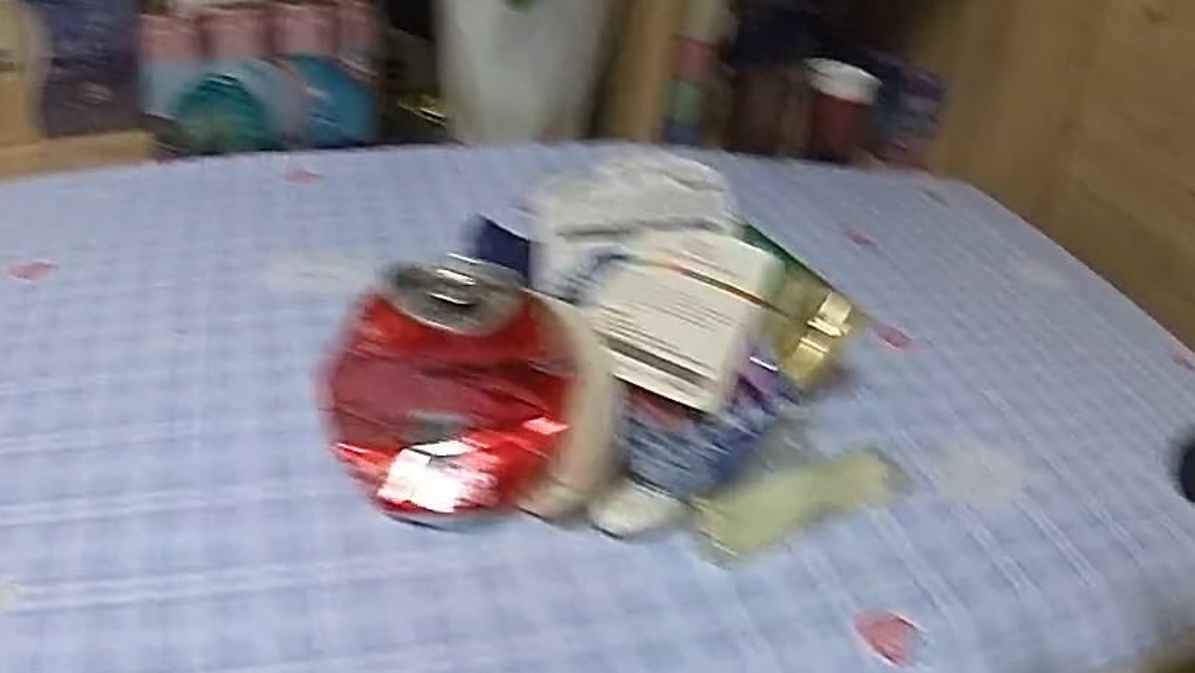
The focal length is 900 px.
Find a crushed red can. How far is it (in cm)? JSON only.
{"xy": [451, 377], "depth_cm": 33.1}
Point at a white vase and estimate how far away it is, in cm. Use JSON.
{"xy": [517, 67], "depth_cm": 73.2}
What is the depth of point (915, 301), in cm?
59.7
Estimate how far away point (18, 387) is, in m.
0.422
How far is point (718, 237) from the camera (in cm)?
41.9
